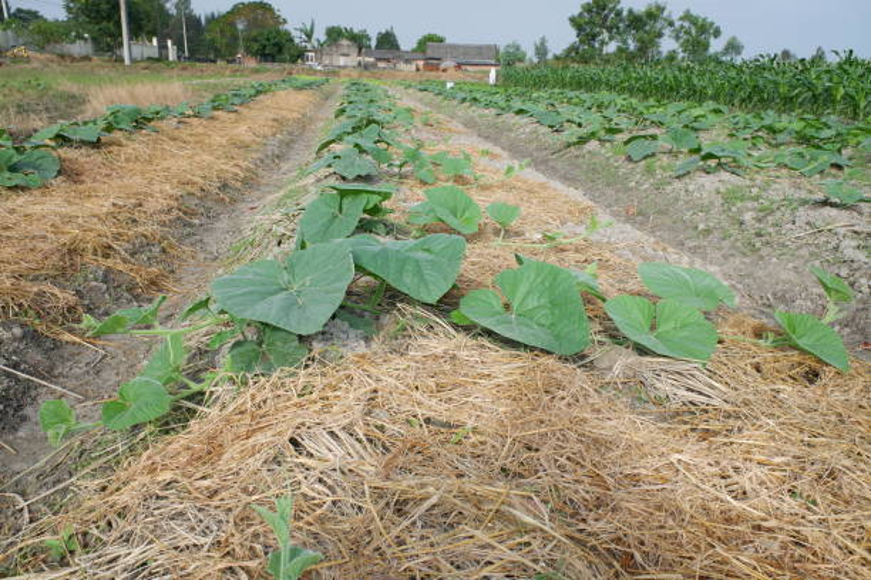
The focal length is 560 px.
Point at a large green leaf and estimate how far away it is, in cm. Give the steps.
Location: (289, 289)
Endpoints: (218, 303), (353, 275)
Span in pixels = sqrt((353 - 218)^2 + (303 - 275)^2) = 138 px
Actual span ≈ 22.0 cm
Distance from the camera = focal length * actual span / span in pixels = 560 * 22.0 / 138 = 89.3 cm
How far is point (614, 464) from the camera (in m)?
0.873
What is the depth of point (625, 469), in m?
0.872
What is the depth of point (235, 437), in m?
0.879
